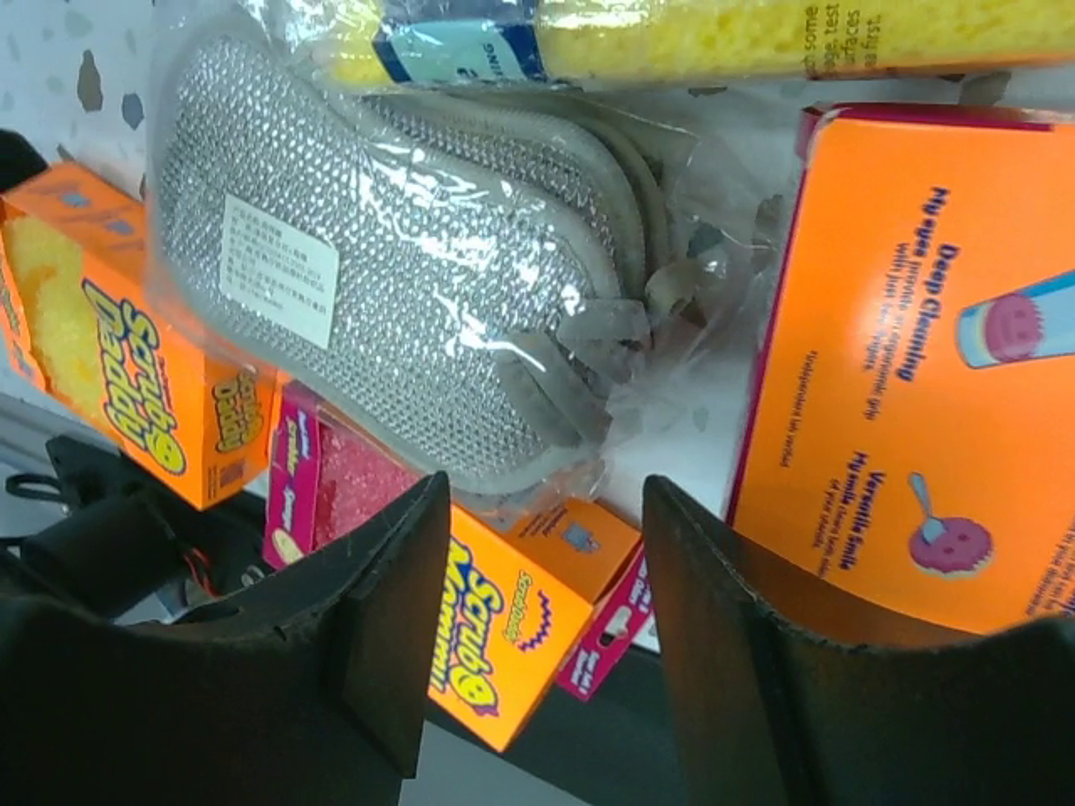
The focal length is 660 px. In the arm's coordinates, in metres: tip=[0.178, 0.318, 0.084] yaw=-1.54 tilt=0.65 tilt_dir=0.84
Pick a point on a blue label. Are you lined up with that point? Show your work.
Blue label: pixel (430, 41)
Going straight down, the gripper lands at: (595, 442)
Error right in the picture ≈ -0.014 m
Error up in the picture ≈ 0.089 m
Picture right, in the arm's axes = (cos(yaw), sin(yaw)) = (cos(-1.54), sin(-1.54)) = (0.031, -1.000)
Picture up, in the arm's axes = (-sin(yaw), cos(yaw)) = (1.000, 0.031)
Move = error right * picture right + error up * picture up = -0.014 * (0.031, -1.000) + 0.089 * (1.000, 0.031) = (0.089, 0.017) m
New position = tip + move = (0.178, 0.318) + (0.089, 0.017) = (0.267, 0.335) m
Length of the move = sqrt(0.089^2 + 0.017^2) = 0.091 m
Lined up (within 0.02 m)? 0.091 >= 0.02, so no
